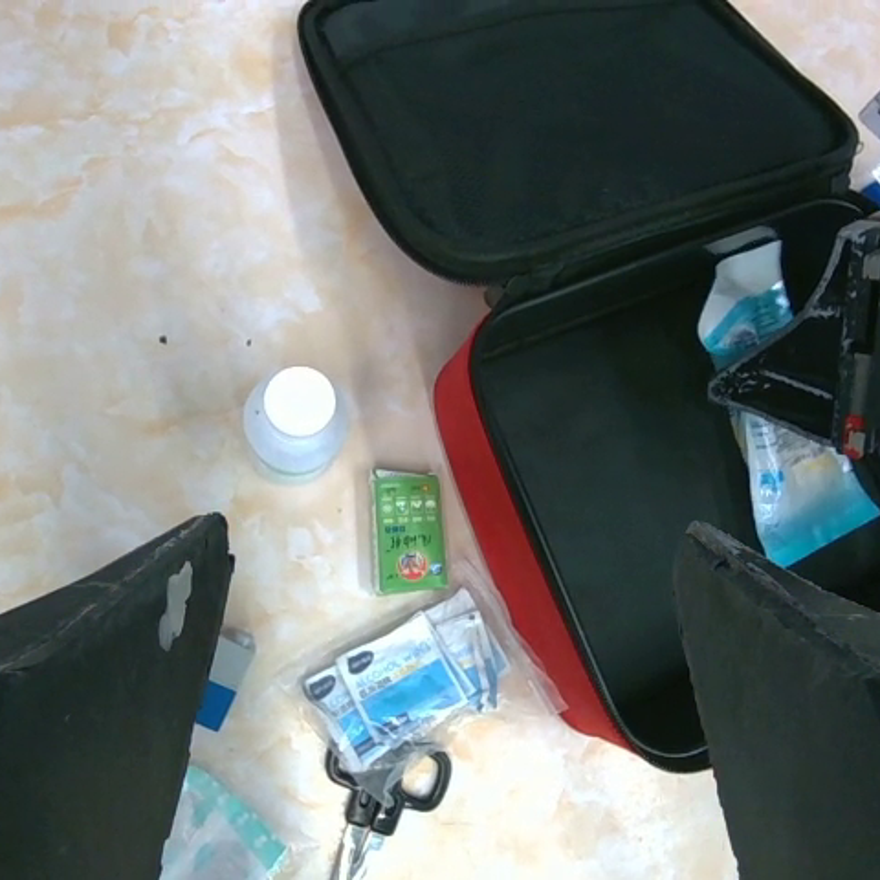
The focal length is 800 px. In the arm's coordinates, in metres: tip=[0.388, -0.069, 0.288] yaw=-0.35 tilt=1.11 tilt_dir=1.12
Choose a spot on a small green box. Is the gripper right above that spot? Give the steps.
Small green box: at (406, 494)
Where the gripper would land: (340, 596)
Gap right in the image ≈ 0.031 m
Gap up in the image ≈ 0.051 m
Image right, in the arm's axes = (cos(yaw), sin(yaw)) = (cos(-0.35), sin(-0.35)) = (0.939, -0.343)
Image up, in the arm's axes = (-sin(yaw), cos(yaw)) = (0.343, 0.939)
Move = gap right × image right + gap up × image up = 0.031 × (0.939, -0.343) + 0.051 × (0.343, 0.939) = (0.047, 0.037) m
Goal = tip + move = (0.388, -0.069) + (0.047, 0.037) = (0.435, -0.032) m
Length of the move = √(0.047² + 0.037²) = 0.060 m
Lined up (within 0.02 m)? 0.060 ≥ 0.02, so no
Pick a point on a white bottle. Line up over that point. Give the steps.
White bottle: at (292, 417)
Where the gripper would land: (340, 596)
Gap right in the image ≈ -0.028 m
Gap up in the image ≈ 0.066 m
Image right, in the arm's axes = (cos(yaw), sin(yaw)) = (cos(-0.35), sin(-0.35)) = (0.939, -0.343)
Image up, in the arm's axes = (-sin(yaw), cos(yaw)) = (0.343, 0.939)
Move = gap right × image right + gap up × image up = -0.028 × (0.939, -0.343) + 0.066 × (0.343, 0.939) = (-0.004, 0.072) m
Goal = tip + move = (0.388, -0.069) + (-0.004, 0.072) = (0.384, 0.003) m
Length of the move = √((-0.004)² + 0.072²) = 0.072 m
Lined up before the move (within 0.02 m)? 0.072 ≥ 0.02, so no
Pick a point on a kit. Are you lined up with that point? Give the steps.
Kit: at (578, 136)
Where the gripper would land: (340, 596)
Gap right in the image ≈ 0.106 m
Gap up in the image ≈ 0.224 m
Image right, in the arm's axes = (cos(yaw), sin(yaw)) = (cos(-0.35), sin(-0.35)) = (0.939, -0.343)
Image up, in the arm's axes = (-sin(yaw), cos(yaw)) = (0.343, 0.939)
Move = gap right × image right + gap up × image up = 0.106 × (0.939, -0.343) + 0.224 × (0.343, 0.939) = (0.176, 0.174) m
Goal = tip + move = (0.388, -0.069) + (0.176, 0.174) = (0.564, 0.105) m
Length of the move = √(0.176² + 0.174²) = 0.247 m
Lined up (within 0.02 m)? 0.247 ≥ 0.02, so no
